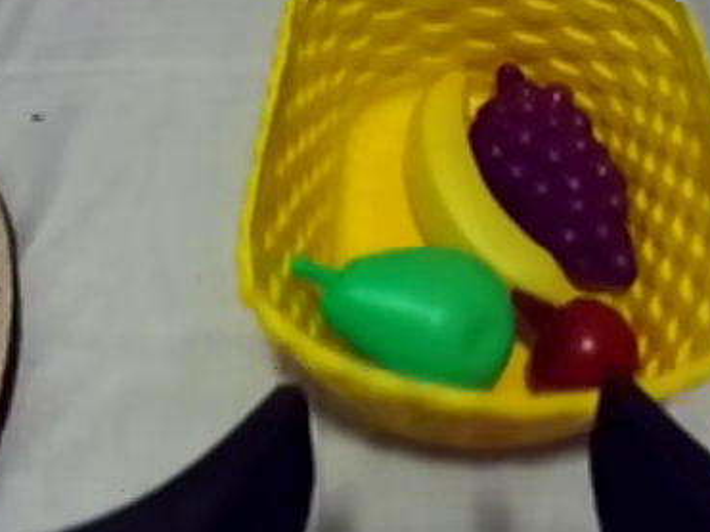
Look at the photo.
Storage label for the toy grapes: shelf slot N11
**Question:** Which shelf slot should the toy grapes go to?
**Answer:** The toy grapes should go to shelf slot N11.

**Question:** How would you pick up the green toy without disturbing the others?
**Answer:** Grip around its body, lift straight up

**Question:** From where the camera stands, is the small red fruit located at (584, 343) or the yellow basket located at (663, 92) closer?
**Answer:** the small red fruit

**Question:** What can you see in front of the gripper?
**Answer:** A yellow basket holding a toy banana, purple grapes, a green pear-like toy and a small red fruit, all on a pale cloth.

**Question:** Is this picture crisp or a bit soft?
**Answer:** A bit soft and blurry

